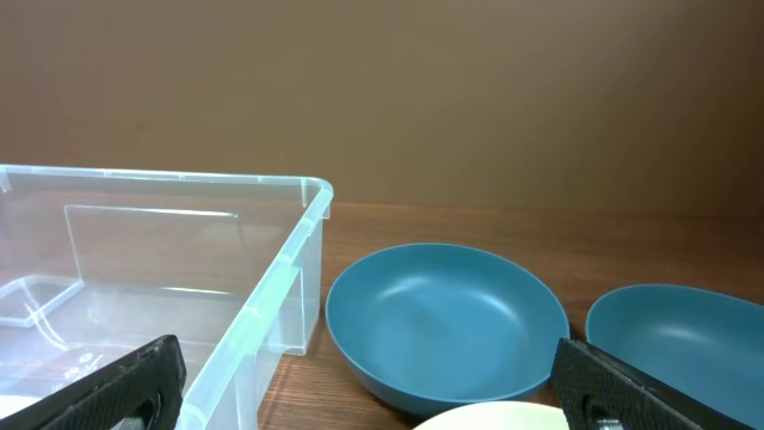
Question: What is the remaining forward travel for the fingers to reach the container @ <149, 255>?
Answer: 10.9 in

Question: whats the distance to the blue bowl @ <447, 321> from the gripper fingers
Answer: 11.8 in

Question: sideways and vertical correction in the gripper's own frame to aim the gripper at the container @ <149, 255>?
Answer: left by 9.5 in and down by 5.4 in

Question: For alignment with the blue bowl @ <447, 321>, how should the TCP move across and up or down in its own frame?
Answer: right by 2.6 in and down by 7.2 in

